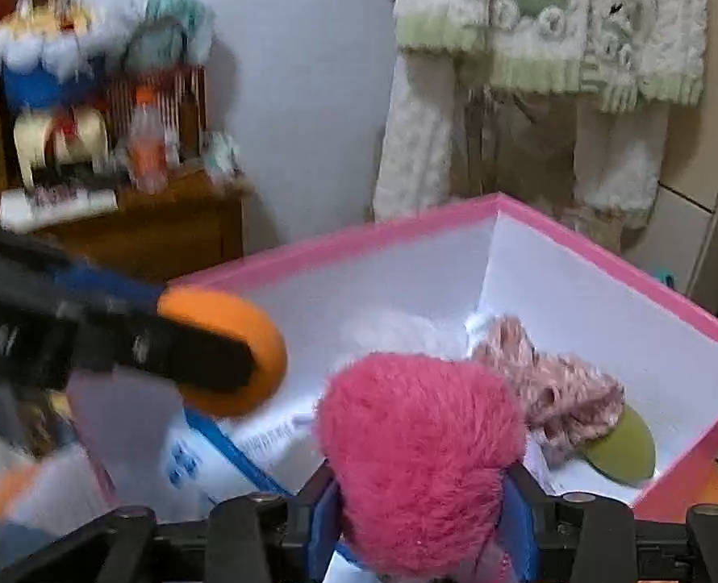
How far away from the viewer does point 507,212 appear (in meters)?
0.380

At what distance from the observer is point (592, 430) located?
0.988 ft

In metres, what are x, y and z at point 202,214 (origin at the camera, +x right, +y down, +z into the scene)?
(-0.281, -0.140, 1.047)

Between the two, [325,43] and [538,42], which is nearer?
[538,42]

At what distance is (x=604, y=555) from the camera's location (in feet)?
0.235

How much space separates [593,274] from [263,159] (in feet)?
4.004

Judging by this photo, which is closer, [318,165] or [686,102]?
[686,102]

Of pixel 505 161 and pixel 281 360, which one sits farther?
pixel 505 161

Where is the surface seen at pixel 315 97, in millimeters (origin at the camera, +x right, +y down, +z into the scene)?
(-111, -475, 1422)

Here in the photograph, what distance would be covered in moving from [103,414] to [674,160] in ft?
3.779

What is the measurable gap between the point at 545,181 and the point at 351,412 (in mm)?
1322

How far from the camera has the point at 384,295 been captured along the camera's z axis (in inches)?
14.29

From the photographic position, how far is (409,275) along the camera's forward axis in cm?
36.8

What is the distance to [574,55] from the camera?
0.818 metres

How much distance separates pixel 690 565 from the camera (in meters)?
0.073

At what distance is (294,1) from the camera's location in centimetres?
127.9

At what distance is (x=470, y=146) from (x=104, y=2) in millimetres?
931

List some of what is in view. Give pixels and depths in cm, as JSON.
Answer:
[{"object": "pom-pom", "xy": [420, 426], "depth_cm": 12.7}, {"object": "scrunchie", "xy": [549, 381], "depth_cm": 27.6}, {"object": "orange sponge", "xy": [235, 321], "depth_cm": 19.5}]
